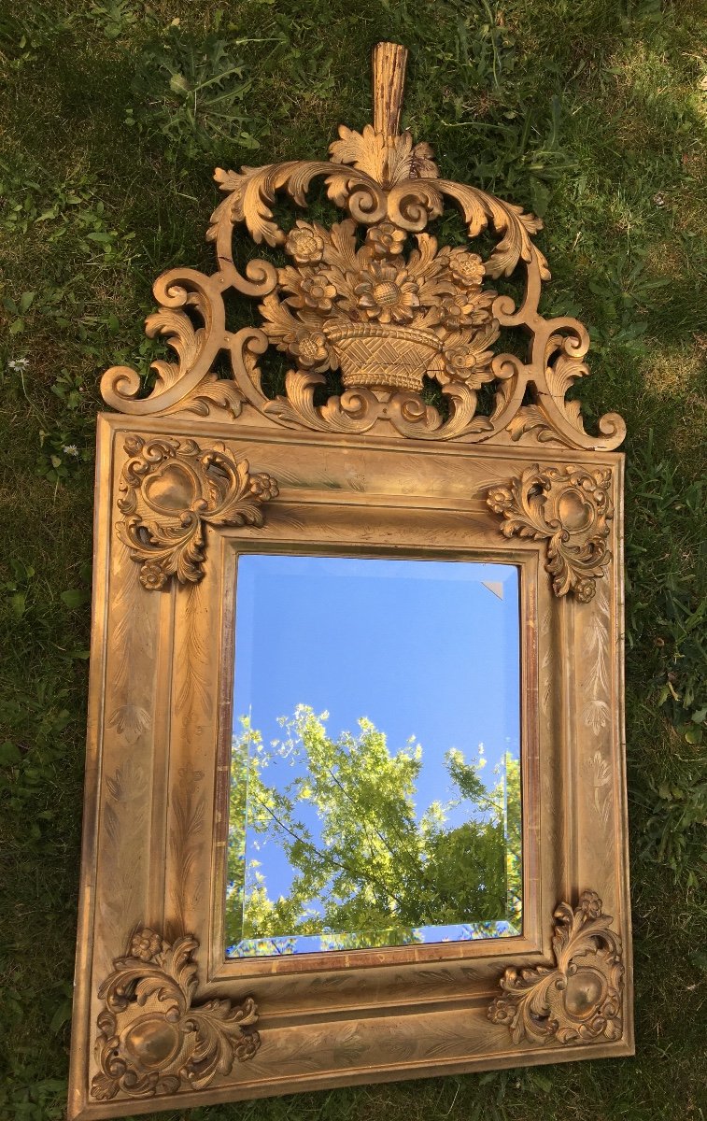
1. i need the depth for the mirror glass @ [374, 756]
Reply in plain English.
Roughly 149 cm from the viewpoint.
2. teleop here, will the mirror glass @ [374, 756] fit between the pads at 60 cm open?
yep
